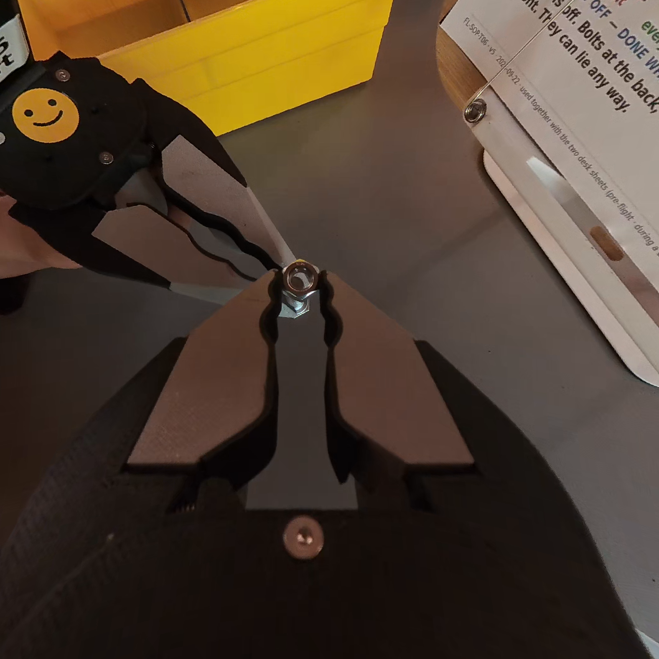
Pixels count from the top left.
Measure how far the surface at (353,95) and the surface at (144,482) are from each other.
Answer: 33.4 centimetres.
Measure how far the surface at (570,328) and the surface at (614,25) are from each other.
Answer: 17.9 centimetres.
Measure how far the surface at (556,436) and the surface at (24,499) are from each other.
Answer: 38.1 centimetres.
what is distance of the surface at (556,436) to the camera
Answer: 25.0 centimetres.
